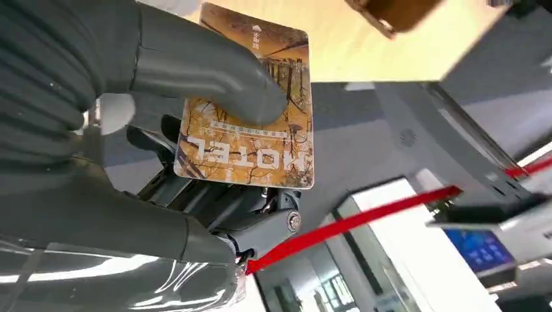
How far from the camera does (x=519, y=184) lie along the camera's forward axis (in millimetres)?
1152

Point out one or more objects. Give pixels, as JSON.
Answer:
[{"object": "card", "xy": [246, 143]}]
